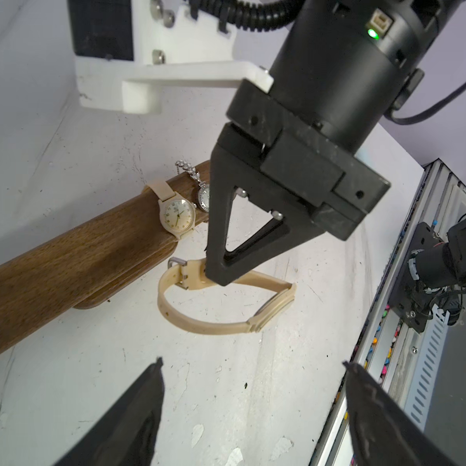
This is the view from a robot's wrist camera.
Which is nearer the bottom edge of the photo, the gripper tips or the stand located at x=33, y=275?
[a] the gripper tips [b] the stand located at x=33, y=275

[a]

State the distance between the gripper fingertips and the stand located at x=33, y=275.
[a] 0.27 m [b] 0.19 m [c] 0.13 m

[b]

